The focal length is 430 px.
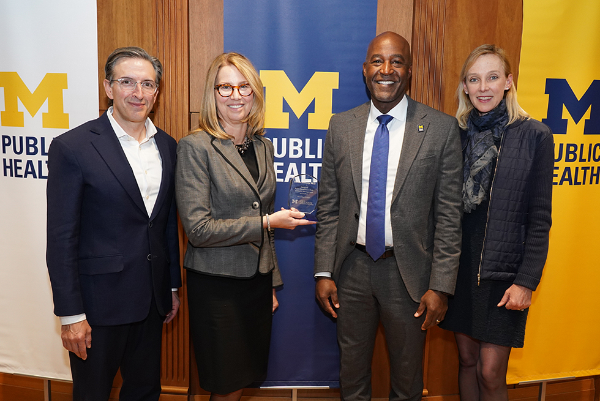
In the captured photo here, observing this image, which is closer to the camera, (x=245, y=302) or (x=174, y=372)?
(x=245, y=302)

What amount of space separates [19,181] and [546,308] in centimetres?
325

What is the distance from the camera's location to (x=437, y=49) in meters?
2.48

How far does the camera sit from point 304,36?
2.44 meters

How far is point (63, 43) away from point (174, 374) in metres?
2.01

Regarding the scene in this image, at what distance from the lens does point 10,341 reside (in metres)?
2.62

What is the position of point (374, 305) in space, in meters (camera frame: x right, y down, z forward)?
(0.35, 0.49, 2.02)

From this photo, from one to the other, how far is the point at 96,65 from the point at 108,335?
151 centimetres

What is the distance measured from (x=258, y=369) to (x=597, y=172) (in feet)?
7.56

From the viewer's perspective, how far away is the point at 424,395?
2725 mm

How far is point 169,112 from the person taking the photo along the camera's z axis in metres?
2.45

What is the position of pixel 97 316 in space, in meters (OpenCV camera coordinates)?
(-0.79, 0.45, 1.68)

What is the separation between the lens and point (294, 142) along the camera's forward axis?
99.7 inches

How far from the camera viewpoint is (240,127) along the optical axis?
1.97 m

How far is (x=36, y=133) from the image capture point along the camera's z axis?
2.46 m

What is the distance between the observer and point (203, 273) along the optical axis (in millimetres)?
1871

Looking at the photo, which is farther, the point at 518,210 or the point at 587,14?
the point at 587,14

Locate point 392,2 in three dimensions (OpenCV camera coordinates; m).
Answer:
(0.52, -1.12, 2.43)

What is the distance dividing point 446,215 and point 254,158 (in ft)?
2.95

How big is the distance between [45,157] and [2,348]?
122cm

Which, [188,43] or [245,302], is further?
[188,43]
